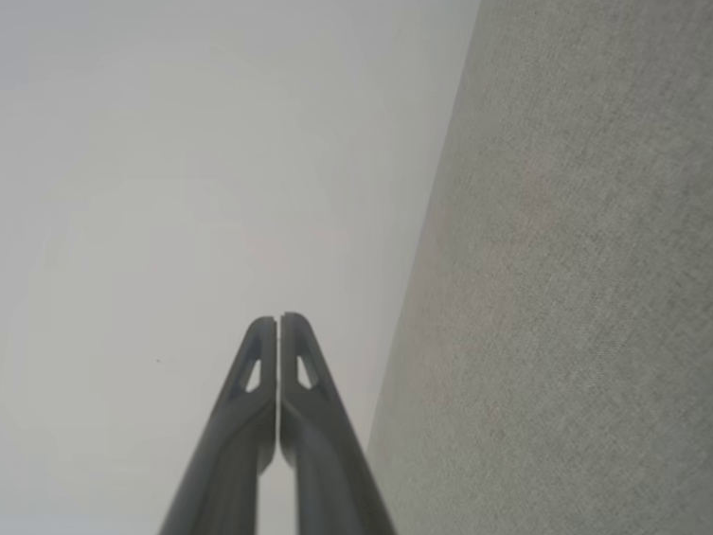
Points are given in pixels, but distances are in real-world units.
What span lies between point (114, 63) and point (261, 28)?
0.468 ft

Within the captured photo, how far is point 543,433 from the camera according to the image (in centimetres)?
24.1

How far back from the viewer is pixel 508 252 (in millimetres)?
274

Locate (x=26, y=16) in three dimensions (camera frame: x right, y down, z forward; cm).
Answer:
(-29.1, -22.5, 36.0)

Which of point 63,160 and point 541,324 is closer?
point 541,324

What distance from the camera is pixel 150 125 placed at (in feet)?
1.39

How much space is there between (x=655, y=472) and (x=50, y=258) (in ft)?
1.68

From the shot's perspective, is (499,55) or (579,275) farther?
(499,55)

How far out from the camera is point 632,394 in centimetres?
18.9

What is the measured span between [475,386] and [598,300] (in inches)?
4.86

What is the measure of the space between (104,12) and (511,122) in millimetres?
357

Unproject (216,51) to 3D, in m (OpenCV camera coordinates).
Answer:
(-0.129, -0.202, 0.414)

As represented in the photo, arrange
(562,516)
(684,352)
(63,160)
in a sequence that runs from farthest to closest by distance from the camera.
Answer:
(63,160)
(562,516)
(684,352)

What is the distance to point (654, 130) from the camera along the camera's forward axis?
17.7 centimetres

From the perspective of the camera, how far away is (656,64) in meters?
0.17

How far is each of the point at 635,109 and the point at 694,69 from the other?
25mm

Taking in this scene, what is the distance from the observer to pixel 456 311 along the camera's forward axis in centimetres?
34.3

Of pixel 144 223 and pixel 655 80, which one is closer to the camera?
pixel 655 80

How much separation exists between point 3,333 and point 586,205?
1.869ft

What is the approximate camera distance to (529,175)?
254 mm

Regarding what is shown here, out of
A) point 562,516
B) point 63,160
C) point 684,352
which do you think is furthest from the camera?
point 63,160

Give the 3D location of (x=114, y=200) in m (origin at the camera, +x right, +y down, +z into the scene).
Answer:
(-0.248, -0.069, 0.445)

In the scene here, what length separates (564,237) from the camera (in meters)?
0.23
